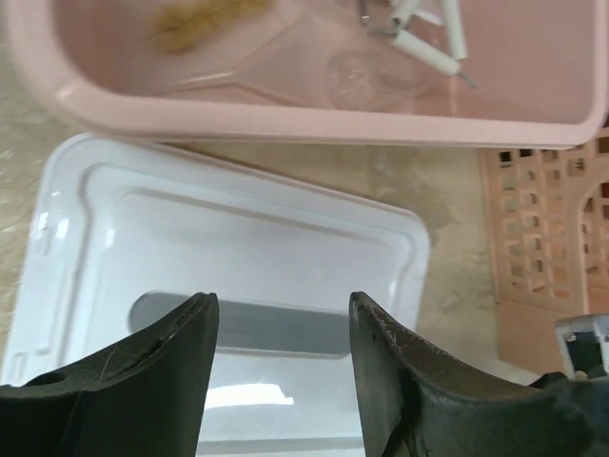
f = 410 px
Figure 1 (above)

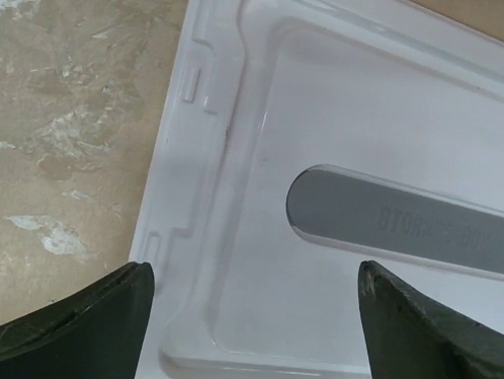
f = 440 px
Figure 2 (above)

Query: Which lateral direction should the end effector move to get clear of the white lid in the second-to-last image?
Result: right
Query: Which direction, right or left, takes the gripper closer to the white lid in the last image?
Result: right
